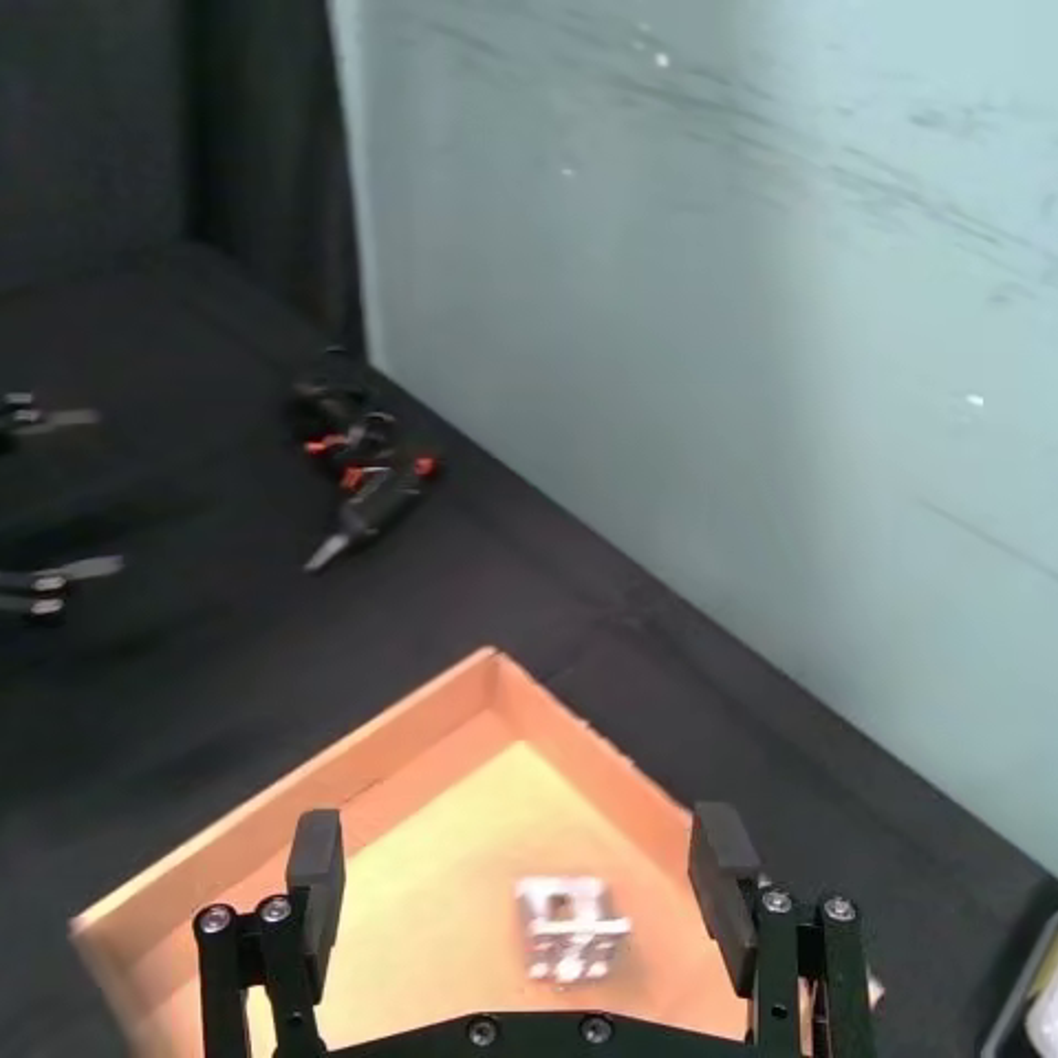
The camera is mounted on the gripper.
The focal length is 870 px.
A grasp on the angle iron requires a jaw opening of about 37mm.
The estimated distance from the box at column 444, row 882 to the angle iron at column 569, row 929 is 68mm.
Looking through the camera, the angle iron is about 306mm away.
